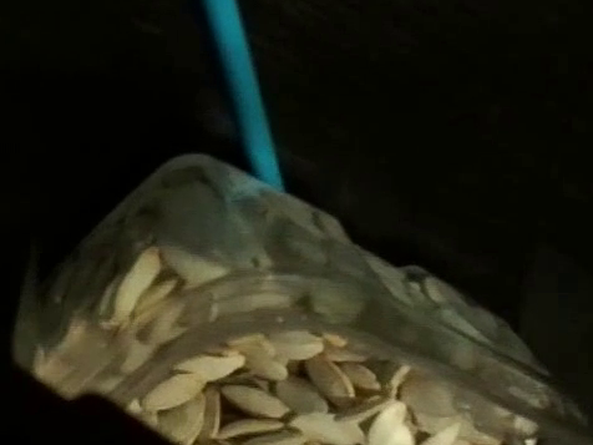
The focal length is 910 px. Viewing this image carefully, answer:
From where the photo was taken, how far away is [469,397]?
265mm

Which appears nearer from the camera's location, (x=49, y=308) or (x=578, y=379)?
(x=578, y=379)

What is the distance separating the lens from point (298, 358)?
0.254m

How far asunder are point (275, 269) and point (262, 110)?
4.0 centimetres

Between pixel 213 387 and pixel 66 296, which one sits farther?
pixel 213 387

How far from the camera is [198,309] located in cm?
20.7

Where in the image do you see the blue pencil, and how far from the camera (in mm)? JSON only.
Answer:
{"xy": [239, 70], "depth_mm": 214}

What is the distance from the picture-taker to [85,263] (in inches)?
8.35

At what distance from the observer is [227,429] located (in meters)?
0.257

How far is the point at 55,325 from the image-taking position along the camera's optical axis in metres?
0.209

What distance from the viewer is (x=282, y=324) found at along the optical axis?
215 millimetres

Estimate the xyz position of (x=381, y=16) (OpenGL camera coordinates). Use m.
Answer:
(0.020, 0.050, -0.226)

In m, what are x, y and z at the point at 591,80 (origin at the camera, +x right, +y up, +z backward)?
(0.076, 0.038, -0.263)

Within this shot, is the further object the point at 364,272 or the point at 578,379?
the point at 364,272

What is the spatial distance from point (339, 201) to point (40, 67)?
0.310ft

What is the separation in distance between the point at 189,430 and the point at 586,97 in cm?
14.0

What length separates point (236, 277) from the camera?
0.674 ft
